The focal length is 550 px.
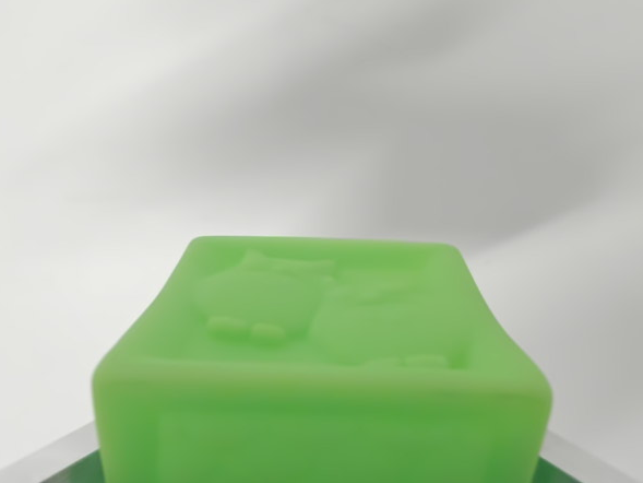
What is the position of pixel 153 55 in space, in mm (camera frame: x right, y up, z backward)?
(-57, 63, -190)

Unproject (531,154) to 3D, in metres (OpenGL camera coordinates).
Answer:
(0.075, 0.031, -0.197)

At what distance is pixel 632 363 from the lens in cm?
22.0

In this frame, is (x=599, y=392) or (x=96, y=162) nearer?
(x=96, y=162)

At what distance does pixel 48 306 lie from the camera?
219 millimetres

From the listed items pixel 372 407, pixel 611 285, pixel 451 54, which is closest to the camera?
pixel 372 407

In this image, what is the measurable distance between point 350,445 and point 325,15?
0.151 metres

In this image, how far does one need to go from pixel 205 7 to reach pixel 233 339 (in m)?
0.142

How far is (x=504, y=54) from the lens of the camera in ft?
0.614

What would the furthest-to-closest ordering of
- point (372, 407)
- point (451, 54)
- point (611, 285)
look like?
point (611, 285), point (451, 54), point (372, 407)

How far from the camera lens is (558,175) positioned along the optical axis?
7.83 inches

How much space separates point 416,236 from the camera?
20.7cm

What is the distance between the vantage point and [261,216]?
0.206m

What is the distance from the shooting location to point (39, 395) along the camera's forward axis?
231mm

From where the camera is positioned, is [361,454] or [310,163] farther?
[310,163]

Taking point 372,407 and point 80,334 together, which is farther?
point 80,334

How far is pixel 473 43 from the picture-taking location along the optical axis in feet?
0.611

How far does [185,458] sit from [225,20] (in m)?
0.152

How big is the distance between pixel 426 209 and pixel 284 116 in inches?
2.43

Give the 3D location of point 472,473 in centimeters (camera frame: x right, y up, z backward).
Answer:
(2.1, -3.2, -7.6)

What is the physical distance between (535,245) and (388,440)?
153 mm

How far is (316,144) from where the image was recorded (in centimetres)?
19.8

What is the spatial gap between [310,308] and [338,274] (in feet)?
0.039
